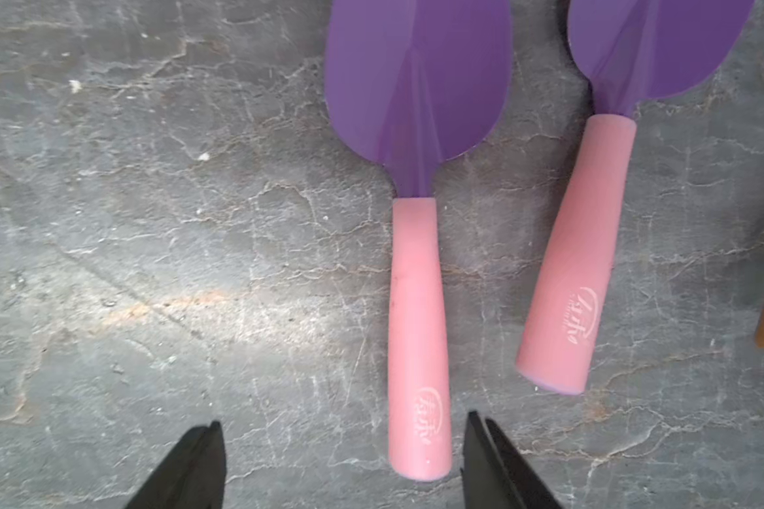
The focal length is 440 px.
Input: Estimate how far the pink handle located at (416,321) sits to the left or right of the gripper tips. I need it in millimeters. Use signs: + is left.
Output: -30
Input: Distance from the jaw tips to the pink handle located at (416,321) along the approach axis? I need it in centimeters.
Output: 7.3
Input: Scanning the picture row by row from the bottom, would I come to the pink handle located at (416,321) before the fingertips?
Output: no
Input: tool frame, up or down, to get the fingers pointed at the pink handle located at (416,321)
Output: down
